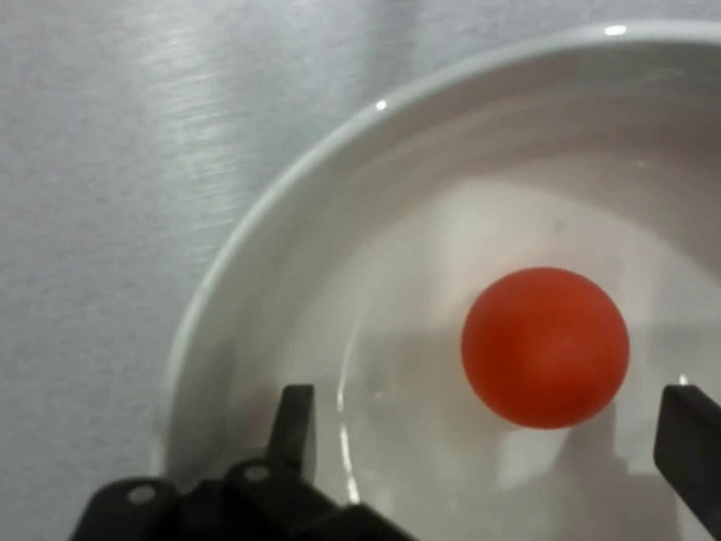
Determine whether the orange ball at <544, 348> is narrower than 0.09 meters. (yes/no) yes
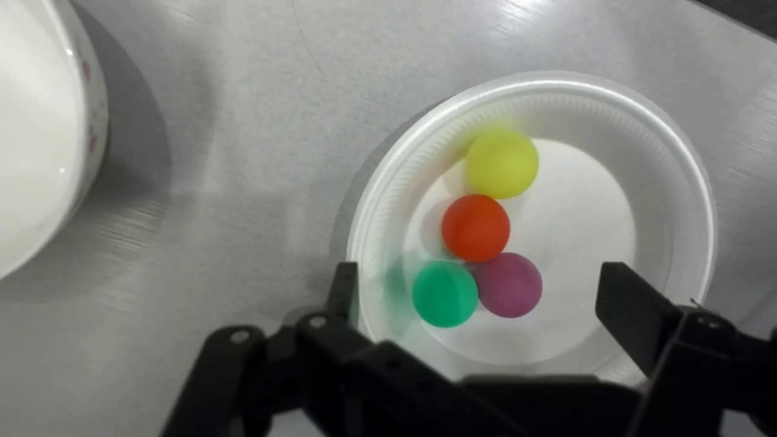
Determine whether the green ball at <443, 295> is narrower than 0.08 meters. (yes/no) yes
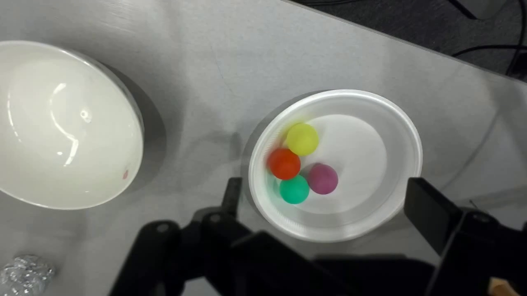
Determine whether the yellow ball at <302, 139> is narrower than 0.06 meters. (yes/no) yes
